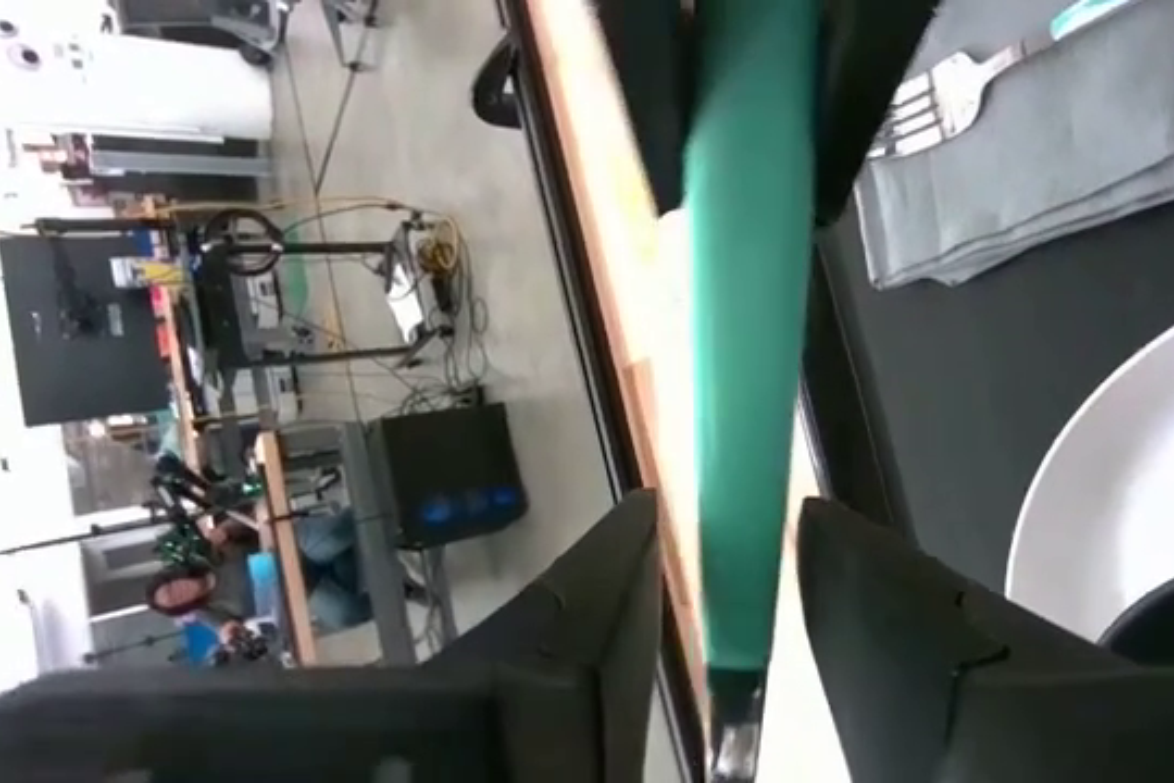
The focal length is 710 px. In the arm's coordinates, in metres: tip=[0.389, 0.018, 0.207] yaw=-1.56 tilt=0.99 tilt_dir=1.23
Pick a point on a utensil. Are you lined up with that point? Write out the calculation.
Utensil: pixel (935, 105)
Going straight down, the gripper lands at: (730, 520)
Offset right in the picture ≈ -0.089 m (measured parallel to the ground, though from here the point appears right of the landing spot)
Offset up in the picture ≈ 0.125 m
Picture right, in the arm's axes = (cos(yaw), sin(yaw)) = (cos(-1.56), sin(-1.56)) = (0.011, -1.000)
Picture up, in the arm's axes = (-sin(yaw), cos(yaw)) = (1.000, 0.011)
Move = offset right × picture right + offset up × picture up = -0.089 × (0.011, -1.000) + 0.125 × (1.000, 0.011) = (0.124, 0.090) m
Goal = tip + move = (0.389, 0.018) + (0.124, 0.090) = (0.513, 0.108) m
Length of the move = √(0.124² + 0.090²) = 0.153 m
Lined up (within 0.02 m)? 0.153 ≥ 0.02, so no
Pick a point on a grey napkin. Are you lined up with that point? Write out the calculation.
Grey napkin: pixel (1120, 127)
Going straight down, the gripper lands at: (730, 520)
Offset right in the picture ≈ -0.021 m (measured parallel to the ground, though from here the point appears right of the landing spot)
Offset up in the picture ≈ 0.099 m
Picture right, in the arm's axes = (cos(yaw), sin(yaw)) = (cos(-1.56), sin(-1.56)) = (0.011, -1.000)
Picture up, in the arm's axes = (-sin(yaw), cos(yaw)) = (1.000, 0.011)
Move = offset right × picture right + offset up × picture up = -0.021 × (0.011, -1.000) + 0.099 × (1.000, 0.011) = (0.099, 0.022) m
Goal = tip + move = (0.389, 0.018) + (0.099, 0.022) = (0.488, 0.040) m
Length of the move = √(0.099² + 0.022²) = 0.101 m
Lined up (within 0.02 m)? 0.101 ≥ 0.02, so no
